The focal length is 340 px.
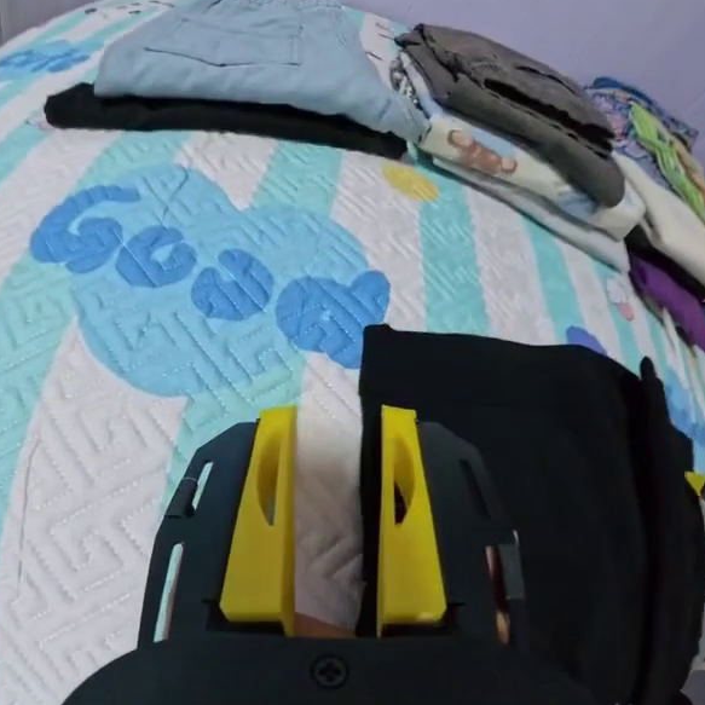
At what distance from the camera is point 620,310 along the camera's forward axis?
1.548 feet

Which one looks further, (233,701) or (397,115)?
(397,115)

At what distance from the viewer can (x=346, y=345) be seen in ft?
0.807

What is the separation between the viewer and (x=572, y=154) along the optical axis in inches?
14.56

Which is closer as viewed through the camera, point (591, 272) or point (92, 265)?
point (92, 265)

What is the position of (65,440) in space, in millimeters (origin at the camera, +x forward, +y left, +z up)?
(149, 166, -44)

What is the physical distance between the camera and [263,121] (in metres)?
0.329

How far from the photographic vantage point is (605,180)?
1.249 feet

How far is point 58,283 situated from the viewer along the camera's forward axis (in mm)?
189

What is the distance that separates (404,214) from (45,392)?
0.348 m

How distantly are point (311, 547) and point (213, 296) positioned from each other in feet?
0.586

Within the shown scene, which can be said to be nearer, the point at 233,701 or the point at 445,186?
the point at 233,701

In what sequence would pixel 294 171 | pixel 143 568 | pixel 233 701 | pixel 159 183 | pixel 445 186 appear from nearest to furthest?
pixel 233 701
pixel 143 568
pixel 159 183
pixel 294 171
pixel 445 186

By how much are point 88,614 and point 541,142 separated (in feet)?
2.053

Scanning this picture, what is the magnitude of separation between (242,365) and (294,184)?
205mm

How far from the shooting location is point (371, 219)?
32.5 cm

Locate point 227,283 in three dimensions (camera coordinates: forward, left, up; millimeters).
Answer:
(240, 90, 53)

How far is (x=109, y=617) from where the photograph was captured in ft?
0.366

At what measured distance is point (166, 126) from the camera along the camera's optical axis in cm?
29.6

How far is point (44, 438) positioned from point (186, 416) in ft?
0.300

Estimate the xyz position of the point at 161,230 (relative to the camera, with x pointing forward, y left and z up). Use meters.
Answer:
(0.242, 0.151, 0.103)

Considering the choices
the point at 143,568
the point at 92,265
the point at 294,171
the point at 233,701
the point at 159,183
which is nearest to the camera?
the point at 233,701

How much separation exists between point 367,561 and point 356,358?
13.6 centimetres
